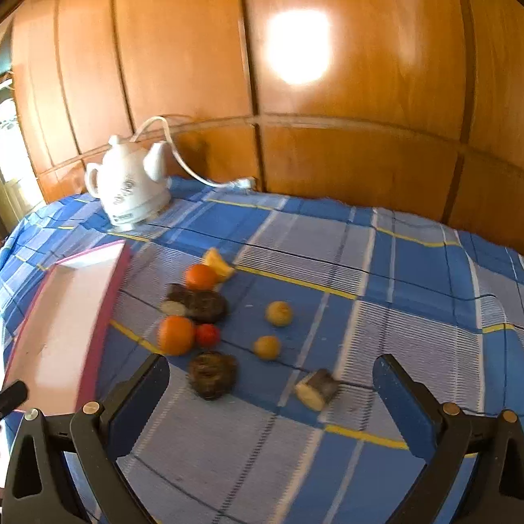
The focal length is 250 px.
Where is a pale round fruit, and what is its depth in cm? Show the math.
Position in the image: (267, 346)
Edges: (253, 348), (279, 348)
Apparent span = 279 − 253 = 26 px
True span ≈ 2.6 cm
Depth = focal length × true span ÷ apparent span = 250 × 2.6 ÷ 26 = 25.0 cm
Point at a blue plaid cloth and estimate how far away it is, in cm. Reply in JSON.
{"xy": [207, 472], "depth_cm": 15.7}
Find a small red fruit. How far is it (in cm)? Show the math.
Position in the image: (207, 335)
Edges: (195, 335), (220, 335)
Apparent span = 220 − 195 = 25 px
True span ≈ 2.5 cm
Depth = focal length × true span ÷ apparent span = 250 × 2.5 ÷ 25 = 25.0 cm
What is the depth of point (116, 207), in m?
0.411
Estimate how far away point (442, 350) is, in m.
0.219
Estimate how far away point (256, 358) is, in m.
0.241
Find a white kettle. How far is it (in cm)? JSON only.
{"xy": [129, 182], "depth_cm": 38.9}
